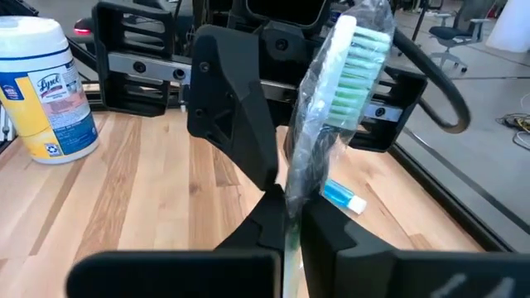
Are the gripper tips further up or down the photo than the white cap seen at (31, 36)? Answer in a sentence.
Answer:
In the photo, the gripper tips appear further down.
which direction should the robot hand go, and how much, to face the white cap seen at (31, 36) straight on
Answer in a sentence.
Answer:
In its own frame, the gripper should go toward the white cap seen at (31, 36) by 0.325 m to the left and 0.074 m up.
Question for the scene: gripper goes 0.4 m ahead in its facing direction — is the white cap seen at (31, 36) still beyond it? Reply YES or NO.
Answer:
NO
